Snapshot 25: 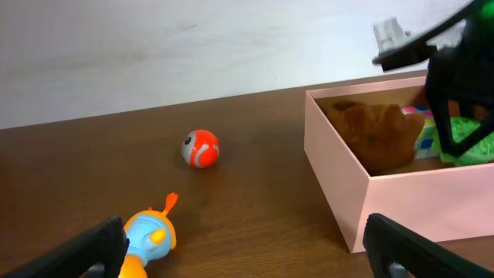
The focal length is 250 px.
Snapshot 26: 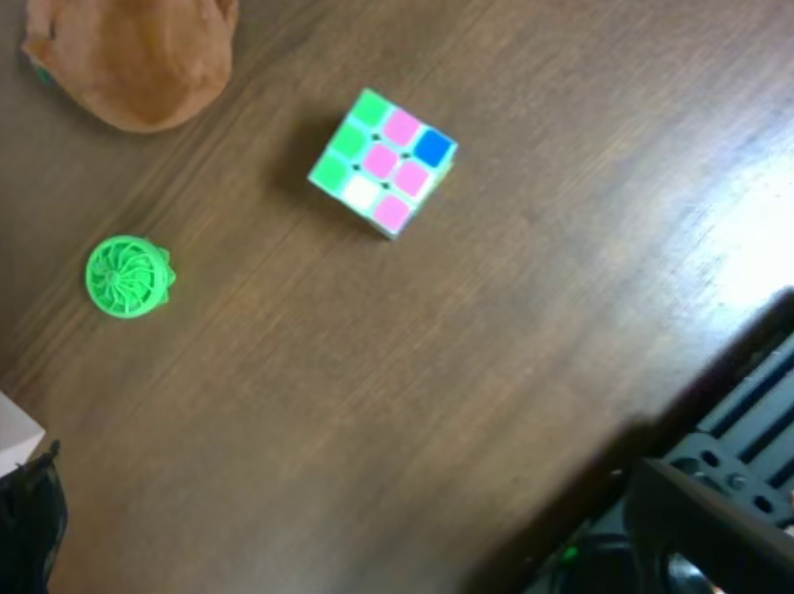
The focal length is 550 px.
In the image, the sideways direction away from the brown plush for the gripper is right.
